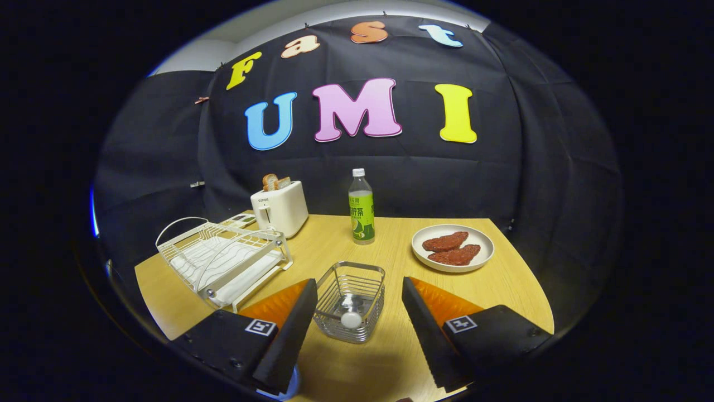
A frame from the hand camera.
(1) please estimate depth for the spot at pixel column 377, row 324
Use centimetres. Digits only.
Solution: 21.9
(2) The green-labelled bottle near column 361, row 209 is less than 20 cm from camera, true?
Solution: no
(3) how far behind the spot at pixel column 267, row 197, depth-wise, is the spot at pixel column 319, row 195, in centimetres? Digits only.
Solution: 30.0
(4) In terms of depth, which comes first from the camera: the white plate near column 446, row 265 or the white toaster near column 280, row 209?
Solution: white plate
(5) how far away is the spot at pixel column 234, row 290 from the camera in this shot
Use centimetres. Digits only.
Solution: 27.4
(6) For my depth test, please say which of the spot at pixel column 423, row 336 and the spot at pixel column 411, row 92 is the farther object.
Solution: spot at pixel column 411, row 92
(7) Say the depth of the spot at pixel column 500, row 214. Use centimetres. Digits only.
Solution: 66.3
